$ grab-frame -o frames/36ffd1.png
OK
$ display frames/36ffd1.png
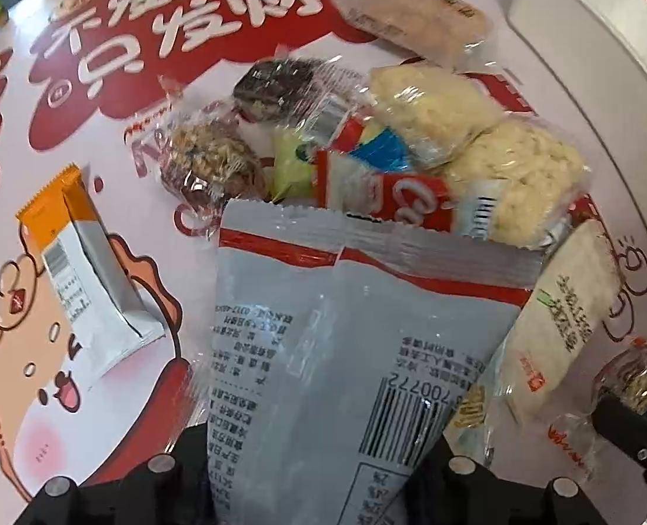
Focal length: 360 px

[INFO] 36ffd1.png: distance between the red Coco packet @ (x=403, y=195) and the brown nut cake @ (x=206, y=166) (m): 0.096
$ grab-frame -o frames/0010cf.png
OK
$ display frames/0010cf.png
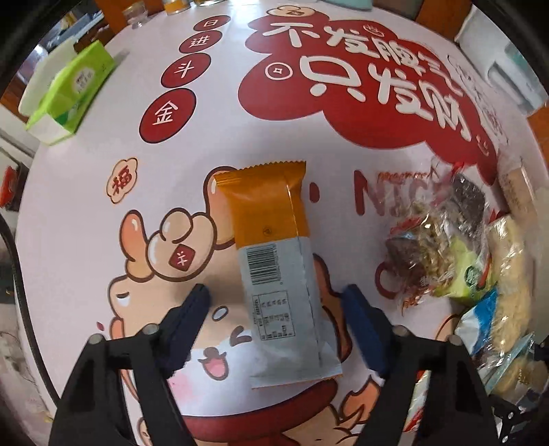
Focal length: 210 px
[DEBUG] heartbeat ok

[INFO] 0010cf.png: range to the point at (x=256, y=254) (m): 0.105
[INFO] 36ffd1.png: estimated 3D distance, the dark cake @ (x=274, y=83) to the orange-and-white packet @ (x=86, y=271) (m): 0.145
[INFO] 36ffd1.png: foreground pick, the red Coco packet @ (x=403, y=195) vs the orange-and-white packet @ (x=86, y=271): red Coco packet
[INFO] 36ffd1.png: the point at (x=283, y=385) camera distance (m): 0.073
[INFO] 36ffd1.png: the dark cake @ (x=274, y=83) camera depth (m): 0.190
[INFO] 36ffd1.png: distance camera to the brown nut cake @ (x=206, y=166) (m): 0.166
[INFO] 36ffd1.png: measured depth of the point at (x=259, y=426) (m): 0.072
